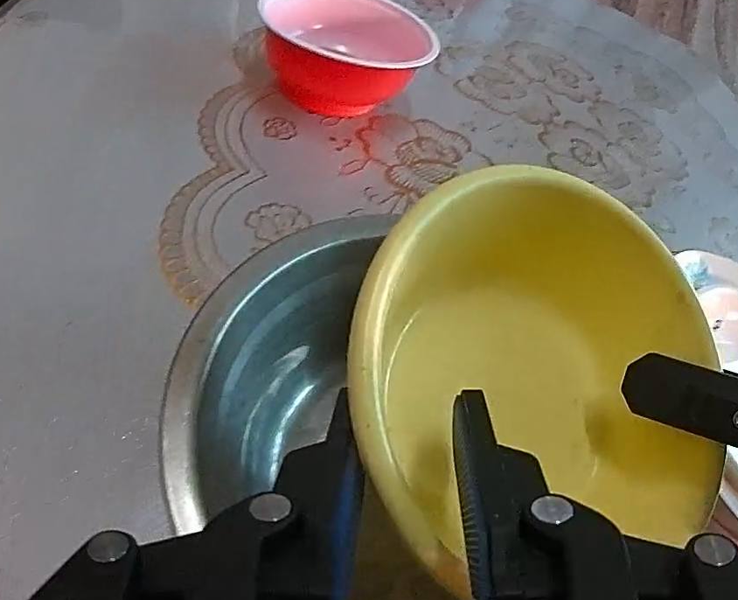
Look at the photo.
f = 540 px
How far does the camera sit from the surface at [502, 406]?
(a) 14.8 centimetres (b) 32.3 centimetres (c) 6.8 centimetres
(a) 14.8 centimetres

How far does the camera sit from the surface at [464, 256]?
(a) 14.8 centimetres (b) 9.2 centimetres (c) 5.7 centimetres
(a) 14.8 centimetres

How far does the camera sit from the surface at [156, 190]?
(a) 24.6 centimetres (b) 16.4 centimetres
(a) 24.6 centimetres

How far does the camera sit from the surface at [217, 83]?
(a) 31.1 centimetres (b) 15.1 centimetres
(a) 31.1 centimetres

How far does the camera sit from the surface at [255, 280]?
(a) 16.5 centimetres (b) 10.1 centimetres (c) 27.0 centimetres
(a) 16.5 centimetres

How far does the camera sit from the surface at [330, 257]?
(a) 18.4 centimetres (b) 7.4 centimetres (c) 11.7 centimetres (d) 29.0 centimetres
(a) 18.4 centimetres

